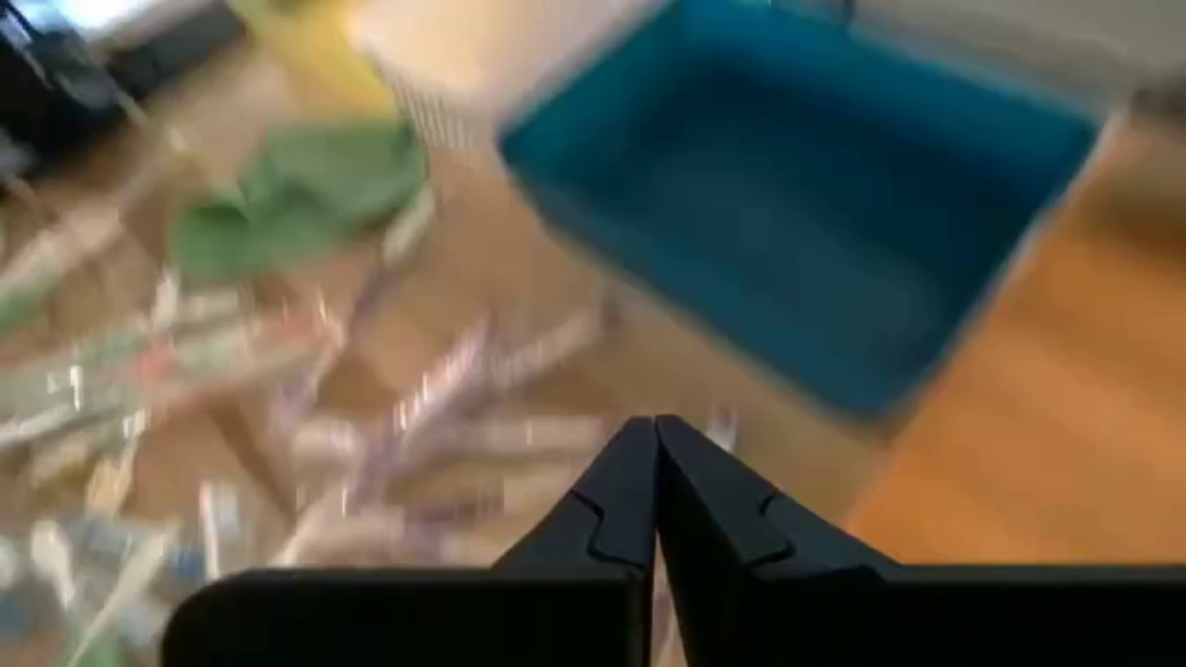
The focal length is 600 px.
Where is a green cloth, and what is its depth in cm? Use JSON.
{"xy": [336, 175], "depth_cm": 42.3}
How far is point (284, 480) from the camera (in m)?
0.321
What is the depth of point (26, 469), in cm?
34.4
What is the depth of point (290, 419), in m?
0.336
